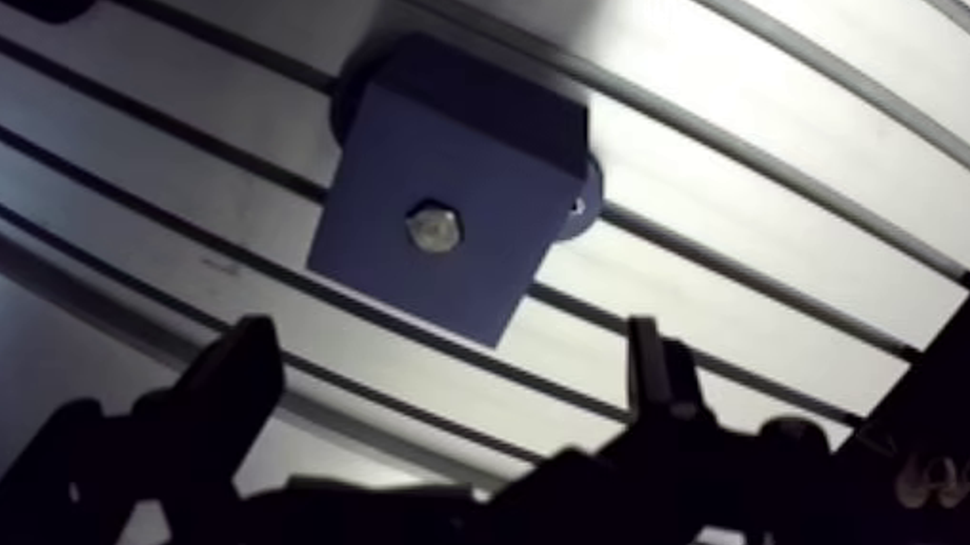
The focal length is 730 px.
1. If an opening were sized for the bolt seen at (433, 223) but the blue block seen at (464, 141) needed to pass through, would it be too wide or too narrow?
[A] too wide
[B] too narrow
B
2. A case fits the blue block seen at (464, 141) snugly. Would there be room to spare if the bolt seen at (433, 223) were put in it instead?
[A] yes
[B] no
A
